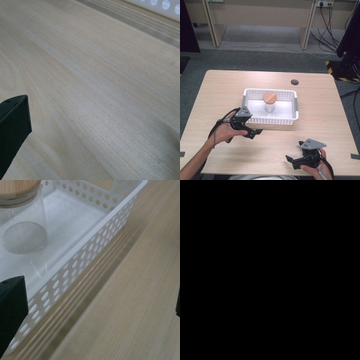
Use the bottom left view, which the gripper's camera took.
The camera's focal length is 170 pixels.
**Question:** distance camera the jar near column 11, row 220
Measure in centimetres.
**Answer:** 17.1 centimetres

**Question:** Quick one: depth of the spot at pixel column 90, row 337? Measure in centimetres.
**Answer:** 17.0 centimetres

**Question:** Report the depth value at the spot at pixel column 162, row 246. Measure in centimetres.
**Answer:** 25.4 centimetres

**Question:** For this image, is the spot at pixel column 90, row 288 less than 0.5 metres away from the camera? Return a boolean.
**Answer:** True

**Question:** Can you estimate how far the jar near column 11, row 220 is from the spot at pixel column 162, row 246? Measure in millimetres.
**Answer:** 208 millimetres

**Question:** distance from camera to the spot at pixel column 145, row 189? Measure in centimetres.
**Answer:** 33.9 centimetres

